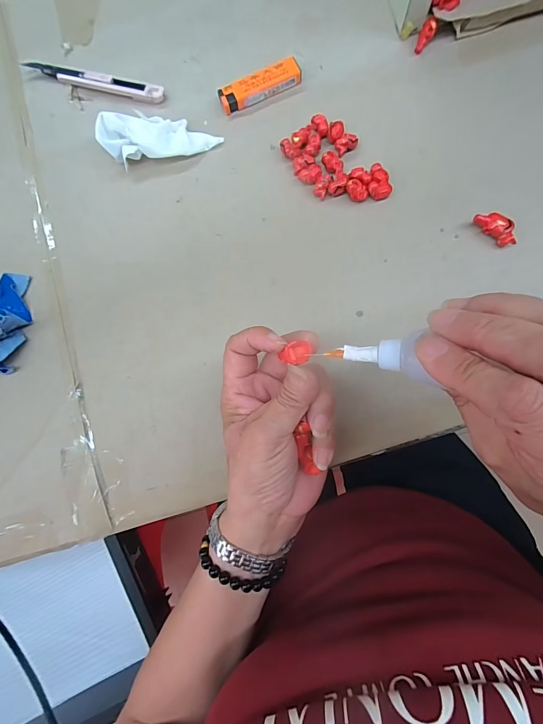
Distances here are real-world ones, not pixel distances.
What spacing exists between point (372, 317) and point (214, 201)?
0.181 m

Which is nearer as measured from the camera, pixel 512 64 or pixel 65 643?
pixel 512 64

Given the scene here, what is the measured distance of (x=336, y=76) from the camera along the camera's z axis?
33.7cm

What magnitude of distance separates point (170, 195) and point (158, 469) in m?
0.250

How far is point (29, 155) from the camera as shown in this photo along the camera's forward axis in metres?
0.344

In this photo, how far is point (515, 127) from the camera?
0.308 metres

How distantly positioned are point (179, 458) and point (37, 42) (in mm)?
467

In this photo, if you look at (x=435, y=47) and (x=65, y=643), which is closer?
(x=435, y=47)

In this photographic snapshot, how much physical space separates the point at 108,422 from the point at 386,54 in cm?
43.8

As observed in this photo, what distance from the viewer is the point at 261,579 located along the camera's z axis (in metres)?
0.244

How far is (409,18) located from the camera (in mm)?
323

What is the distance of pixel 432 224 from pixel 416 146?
7.7 cm

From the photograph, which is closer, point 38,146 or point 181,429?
point 181,429

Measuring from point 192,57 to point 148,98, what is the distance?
0.065m

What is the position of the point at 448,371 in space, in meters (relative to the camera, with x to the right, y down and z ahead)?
(0.076, 0.004, 0.146)

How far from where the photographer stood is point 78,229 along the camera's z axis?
1.056 ft

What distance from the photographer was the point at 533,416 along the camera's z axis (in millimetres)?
123

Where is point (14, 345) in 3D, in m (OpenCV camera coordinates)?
(-0.233, -0.015, 0.309)

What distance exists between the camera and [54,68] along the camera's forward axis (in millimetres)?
351

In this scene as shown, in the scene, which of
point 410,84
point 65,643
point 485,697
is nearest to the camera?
point 485,697

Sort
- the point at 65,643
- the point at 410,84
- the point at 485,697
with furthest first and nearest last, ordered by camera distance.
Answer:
the point at 65,643 > the point at 410,84 > the point at 485,697

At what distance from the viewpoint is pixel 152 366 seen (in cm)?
30.1

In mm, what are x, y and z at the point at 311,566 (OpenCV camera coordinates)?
(34, 175, 292)
